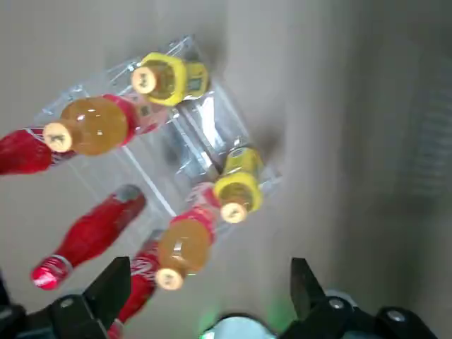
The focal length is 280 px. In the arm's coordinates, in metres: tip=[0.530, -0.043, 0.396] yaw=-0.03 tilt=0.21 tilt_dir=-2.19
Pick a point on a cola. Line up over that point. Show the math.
Cola: at (92, 236)
Spot straight below the gripper: (249, 139)
Error right in the image ≈ -0.166 m
Error up in the image ≈ -0.065 m
Image right, in the arm's axes = (cos(yaw), sin(yaw)) = (cos(-0.03), sin(-0.03)) = (1.000, -0.030)
Image up, in the arm's axes = (-sin(yaw), cos(yaw)) = (0.030, 1.000)
Move = error right × image right + error up × image up = -0.166 × (1.000, -0.030) + (-0.065) × (0.030, 1.000) = (-0.168, -0.060) m
Target = tip + move = (0.530, -0.043) + (-0.168, -0.060) = (0.362, -0.103) m
Length of the move = √((-0.168)² + (-0.060)²) = 0.178 m
Lined up before the move (within 0.02 m)? 0.178 ≥ 0.02, so no
